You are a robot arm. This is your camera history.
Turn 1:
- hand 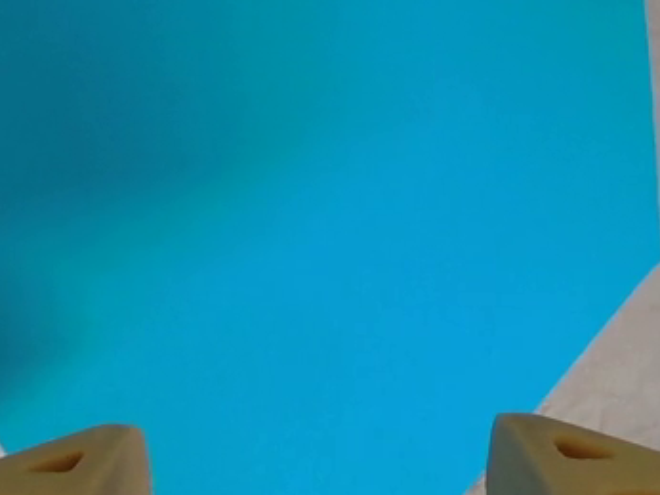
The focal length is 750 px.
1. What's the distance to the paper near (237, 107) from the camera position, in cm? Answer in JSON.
{"answer_cm": 12.1}
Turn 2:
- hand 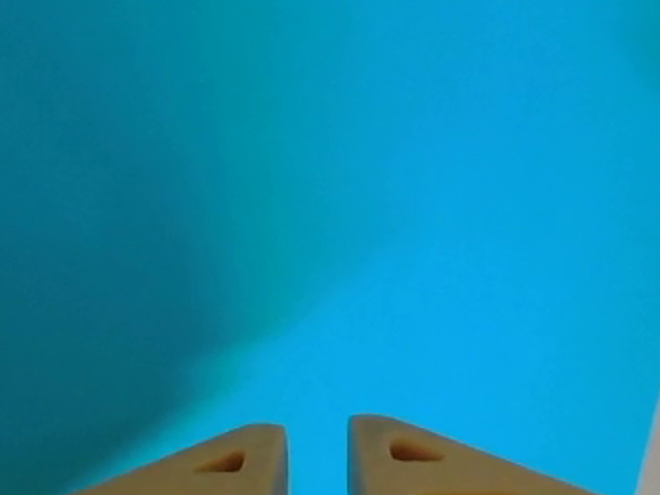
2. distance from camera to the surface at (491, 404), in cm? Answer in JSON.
{"answer_cm": 16.3}
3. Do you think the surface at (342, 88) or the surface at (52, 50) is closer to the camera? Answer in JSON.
{"answer": "surface at (52, 50)"}
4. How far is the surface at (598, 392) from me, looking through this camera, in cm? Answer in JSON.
{"answer_cm": 19.8}
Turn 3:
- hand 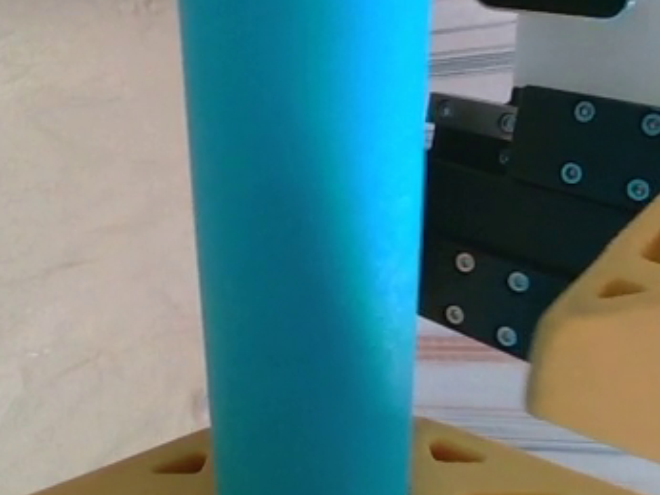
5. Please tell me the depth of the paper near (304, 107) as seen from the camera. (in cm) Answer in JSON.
{"answer_cm": 5.0}
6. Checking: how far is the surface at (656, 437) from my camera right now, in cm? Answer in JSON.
{"answer_cm": 10.8}
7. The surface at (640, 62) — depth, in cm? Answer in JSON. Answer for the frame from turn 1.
{"answer_cm": 21.4}
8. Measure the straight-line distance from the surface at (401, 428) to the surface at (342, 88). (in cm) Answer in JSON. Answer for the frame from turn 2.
{"answer_cm": 4.6}
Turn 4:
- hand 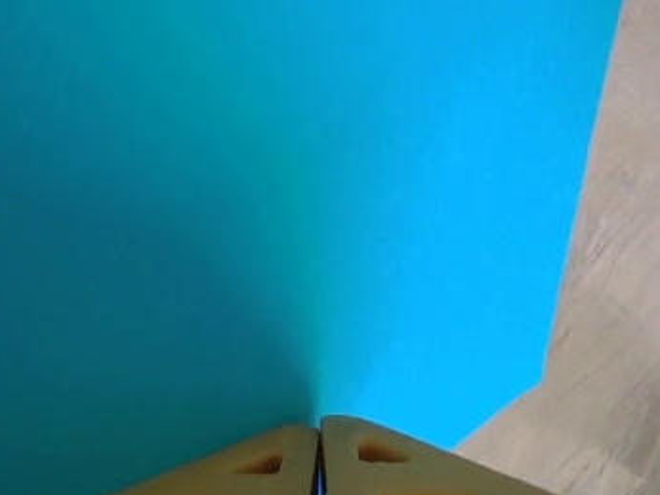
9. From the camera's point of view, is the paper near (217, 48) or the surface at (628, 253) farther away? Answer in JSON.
{"answer": "surface at (628, 253)"}
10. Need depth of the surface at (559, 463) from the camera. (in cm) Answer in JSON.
{"answer_cm": 19.4}
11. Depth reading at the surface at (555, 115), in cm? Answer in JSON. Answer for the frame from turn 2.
{"answer_cm": 14.1}
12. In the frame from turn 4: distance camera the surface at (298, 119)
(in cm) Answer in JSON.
{"answer_cm": 6.9}
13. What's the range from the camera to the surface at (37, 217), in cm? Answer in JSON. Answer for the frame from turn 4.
{"answer_cm": 5.3}
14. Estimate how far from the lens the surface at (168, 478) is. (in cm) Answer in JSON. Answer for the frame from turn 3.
{"answer_cm": 7.7}
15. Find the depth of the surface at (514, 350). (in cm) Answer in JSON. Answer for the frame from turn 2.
{"answer_cm": 16.2}
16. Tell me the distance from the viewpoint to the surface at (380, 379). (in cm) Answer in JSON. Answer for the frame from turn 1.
{"answer_cm": 16.5}
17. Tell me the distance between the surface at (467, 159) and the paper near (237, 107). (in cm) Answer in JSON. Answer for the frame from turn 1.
{"answer_cm": 6.7}
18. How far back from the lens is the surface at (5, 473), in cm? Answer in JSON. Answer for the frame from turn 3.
{"answer_cm": 28.6}
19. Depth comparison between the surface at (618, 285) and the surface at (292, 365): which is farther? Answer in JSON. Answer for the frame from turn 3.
{"answer": "surface at (618, 285)"}
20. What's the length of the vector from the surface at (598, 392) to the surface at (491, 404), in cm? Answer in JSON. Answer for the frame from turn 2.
{"answer_cm": 4.9}
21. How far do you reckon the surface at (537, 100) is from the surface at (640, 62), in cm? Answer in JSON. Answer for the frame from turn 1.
{"answer_cm": 5.3}
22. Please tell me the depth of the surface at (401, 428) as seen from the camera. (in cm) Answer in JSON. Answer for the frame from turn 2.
{"answer_cm": 8.8}
